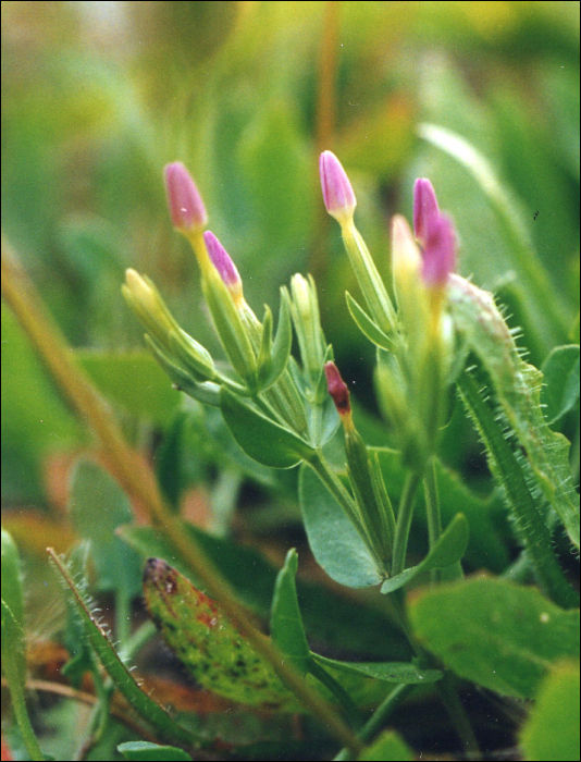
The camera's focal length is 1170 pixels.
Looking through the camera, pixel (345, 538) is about 8.3 centimetres away.
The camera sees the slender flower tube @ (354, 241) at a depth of 8.2 centimetres.
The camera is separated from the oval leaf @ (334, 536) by 8.4 centimetres.
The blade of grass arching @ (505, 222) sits 11.7 centimetres from the camera.
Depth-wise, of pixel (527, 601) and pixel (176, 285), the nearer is pixel (527, 601).
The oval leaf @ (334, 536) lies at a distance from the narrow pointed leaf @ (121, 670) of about 1.8 centimetres.
